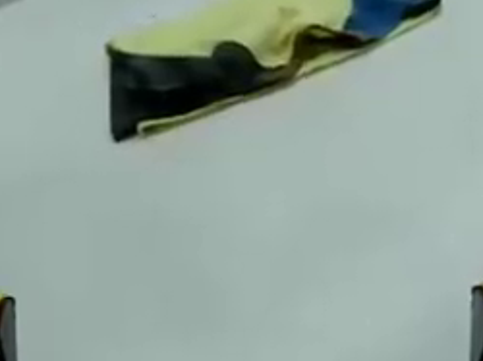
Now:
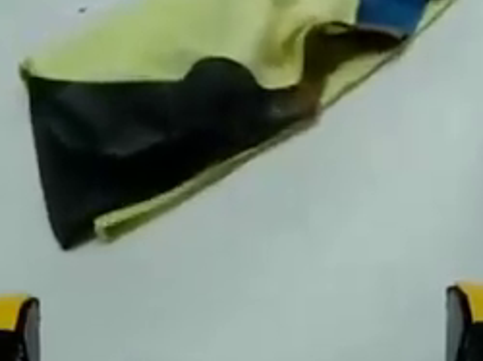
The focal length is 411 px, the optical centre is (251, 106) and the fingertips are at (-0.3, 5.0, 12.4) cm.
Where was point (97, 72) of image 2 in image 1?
[158, 49]
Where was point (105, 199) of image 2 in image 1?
[146, 113]
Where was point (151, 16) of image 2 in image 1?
[200, 19]
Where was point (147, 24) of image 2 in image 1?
[197, 23]
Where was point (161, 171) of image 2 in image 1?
[183, 103]
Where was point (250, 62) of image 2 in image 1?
[254, 48]
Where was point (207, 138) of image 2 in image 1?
[213, 86]
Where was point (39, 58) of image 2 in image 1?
[120, 40]
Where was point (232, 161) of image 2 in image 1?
[229, 101]
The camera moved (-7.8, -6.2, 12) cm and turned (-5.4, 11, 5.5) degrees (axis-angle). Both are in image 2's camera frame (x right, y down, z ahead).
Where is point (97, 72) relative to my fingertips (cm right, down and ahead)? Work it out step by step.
Match in image 1: (158, 49)
Lens distortion: small
Without the rotation = (158, 49) rotated by (5.4, -11, -5.5) degrees = (60, 18)
Shift in y = 18 - 72 = -54 px
Pixels from centre = 18 - 106 = -88 px
Depth = (focal length * move down - pixels from centre * move ahead) / shift = (411 * (-6.2) - (-88) * 12) / (-54) = (-2548.2 - (-1056)) / (-54) = -1492.2 / (-54) = 27.6 cm
Right of the camera ~ -10.9 cm
Down from the camera ~ -2.4 cm
From the fingertips = (right, down, depth) - fingertips = (-10.9, -2.4, 27.6) - (-0.3, 5.0, 12.4) = (-10.6, -7.4, 15.2) cm
Between the fingers? no
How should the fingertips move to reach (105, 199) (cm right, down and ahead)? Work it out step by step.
Match in image 1: (146, 113)
Lens distortion: significant, but it mostly cancels in the depth
Without the rotation = (146, 113) rotated by (5.4, -11, -5.5) degrees = (56, 88)
Shift in y = 88 - 199 = -111 px
Pixels from centre = 88 - 106 = -18 px
Depth = (focal length * move down - pixels from centre * move ahead) / shift = (411 * (-6.2) - (-18) * 12) / (-111) = (-2548.2 - (-216)) / (-111) = -2332.2 / (-111) = 21.0 cm
Right of the camera ~ -8.0 cm
Down from the camera ~ 5.1 cm
From the fingertips = (right, down, depth) - fingertips = (-8.0, 5.1, 21.0) - (-0.3, 5.0, 12.4) = (-7.7, 0.1, 8.6) cm
Between the fingers? no
